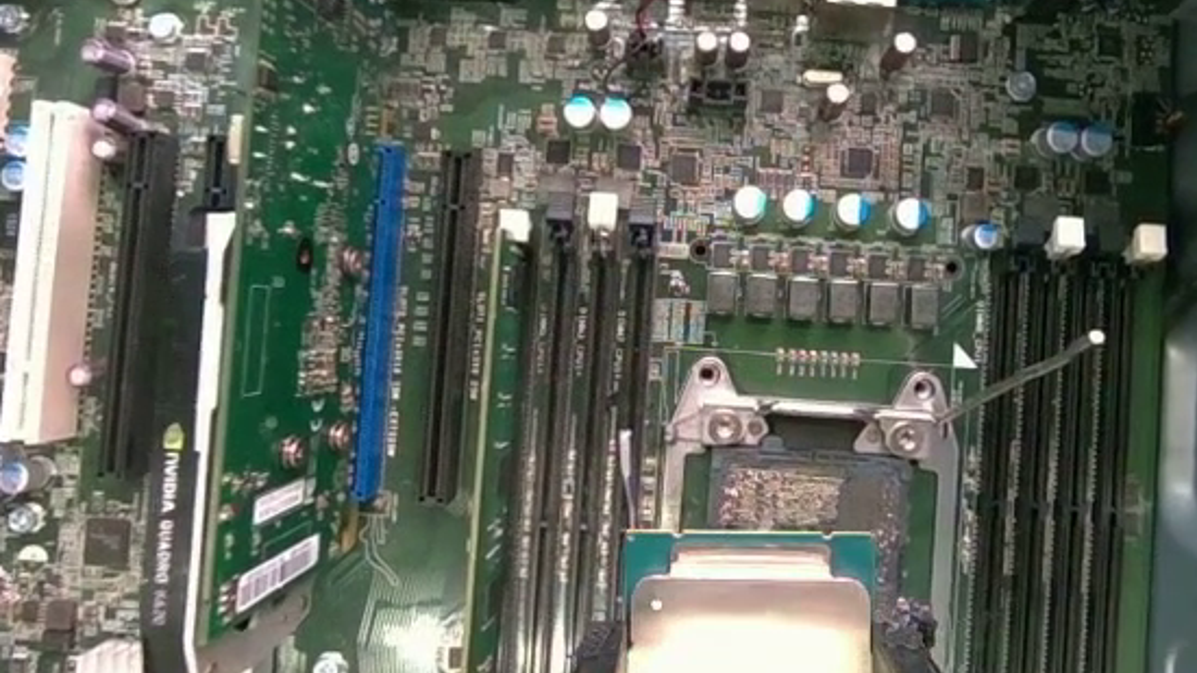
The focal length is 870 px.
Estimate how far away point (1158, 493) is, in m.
0.224
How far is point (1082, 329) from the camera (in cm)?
22.3
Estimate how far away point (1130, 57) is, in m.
0.228
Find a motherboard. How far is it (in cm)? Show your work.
Location: (379, 340)
Edges: (48, 336), (1158, 336)
Size in the image = 1158 - 48 = 1110 px
True size ≈ 28.4 cm
Distance from the camera = focal length * true size / size in the image = 870 * 28.4 / 1110 = 22.3 cm
